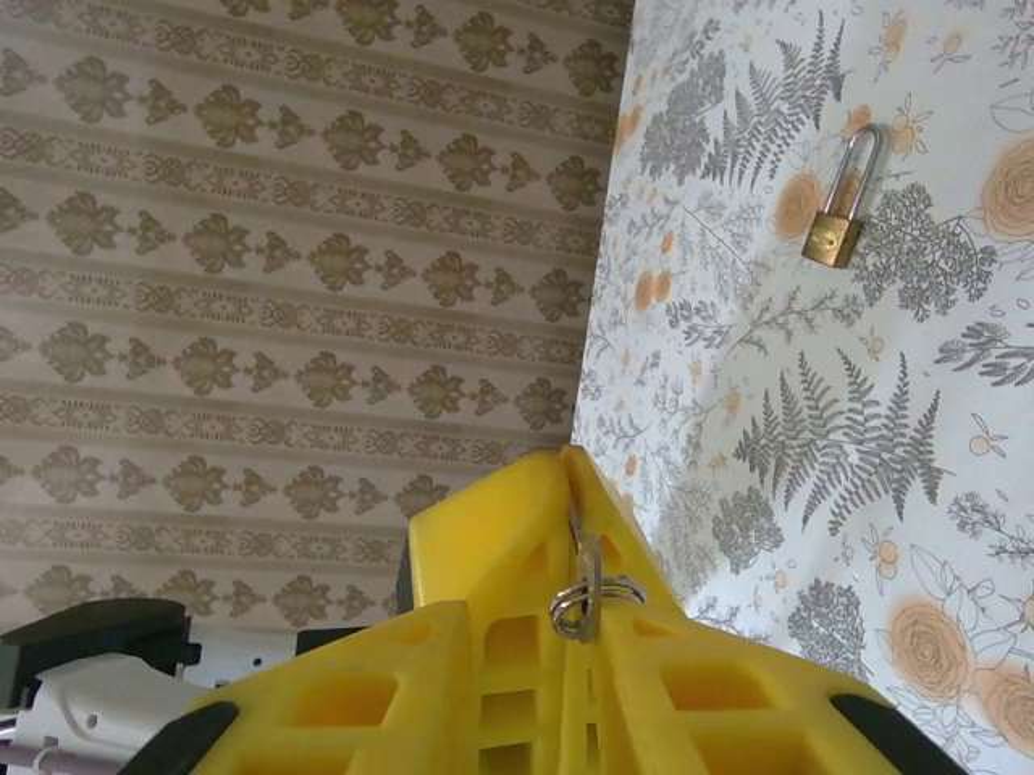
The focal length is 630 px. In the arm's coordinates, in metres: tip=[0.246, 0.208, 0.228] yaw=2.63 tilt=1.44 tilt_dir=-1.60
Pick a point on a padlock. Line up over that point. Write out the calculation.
Padlock: pixel (831, 241)
Where the gripper would land: right of the picture
Offset right in the picture ≈ -0.081 m
Offset up in the picture ≈ 0.233 m
Picture right, in the arm's axes = (cos(yaw), sin(yaw)) = (cos(2.63), sin(2.63)) = (-0.872, 0.490)
Picture up, in the arm's axes = (-sin(yaw), cos(yaw)) = (-0.490, -0.872)
Move = offset right · picture right + offset up · picture up = -0.081 · (-0.872, 0.490) + 0.233 · (-0.490, -0.872) = (-0.044, -0.243) m
Target = tip + move = (0.246, 0.208) + (-0.044, -0.243) = (0.202, -0.035) m
Length of the move = √((-0.044)² + (-0.243)²) = 0.247 m
Lined up before moving (within 0.02 m)? 0.247 ≥ 0.02, so no
